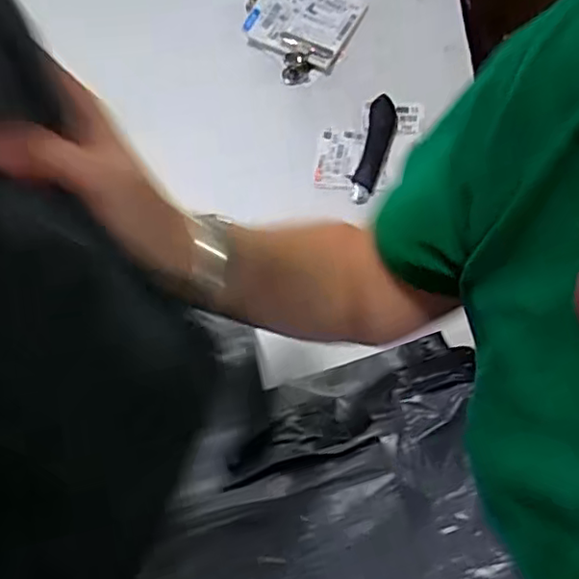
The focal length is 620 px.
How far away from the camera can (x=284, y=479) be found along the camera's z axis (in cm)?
51.7

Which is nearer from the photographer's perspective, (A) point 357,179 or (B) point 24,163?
(B) point 24,163

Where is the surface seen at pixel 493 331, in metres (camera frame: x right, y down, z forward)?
(0.110, 0.022, 0.333)

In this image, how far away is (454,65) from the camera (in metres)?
0.853

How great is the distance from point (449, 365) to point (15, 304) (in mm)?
367

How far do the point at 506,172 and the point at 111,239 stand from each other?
187 mm

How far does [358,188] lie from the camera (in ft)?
2.503

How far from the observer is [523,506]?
13.47 inches

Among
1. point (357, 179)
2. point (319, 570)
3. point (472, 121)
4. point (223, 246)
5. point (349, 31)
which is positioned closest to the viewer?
point (472, 121)

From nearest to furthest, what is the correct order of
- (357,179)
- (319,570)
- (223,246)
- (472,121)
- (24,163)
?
(24,163)
(472,121)
(223,246)
(319,570)
(357,179)

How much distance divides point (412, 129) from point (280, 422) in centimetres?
41.5

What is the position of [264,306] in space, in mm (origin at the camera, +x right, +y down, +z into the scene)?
(-16, 11, 394)

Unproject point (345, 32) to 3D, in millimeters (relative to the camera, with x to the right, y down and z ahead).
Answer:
(77, -353, 850)

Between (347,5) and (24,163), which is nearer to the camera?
(24,163)

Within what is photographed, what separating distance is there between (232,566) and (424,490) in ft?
0.542

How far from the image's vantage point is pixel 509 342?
32.6 centimetres

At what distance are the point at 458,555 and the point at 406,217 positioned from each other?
28.7 centimetres

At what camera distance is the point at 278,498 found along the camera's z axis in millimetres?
500

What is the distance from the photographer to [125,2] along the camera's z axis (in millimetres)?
1360

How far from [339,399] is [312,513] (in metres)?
0.183

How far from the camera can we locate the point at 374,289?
430mm

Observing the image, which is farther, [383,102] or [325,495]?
[383,102]

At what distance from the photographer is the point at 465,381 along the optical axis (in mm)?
524
